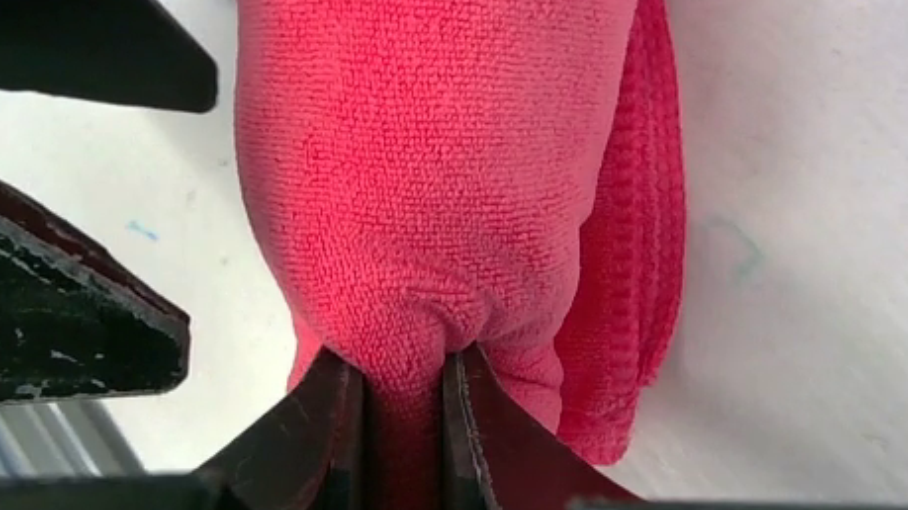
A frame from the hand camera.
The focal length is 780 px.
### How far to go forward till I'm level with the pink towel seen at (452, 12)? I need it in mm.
10

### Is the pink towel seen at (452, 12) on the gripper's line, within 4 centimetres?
no

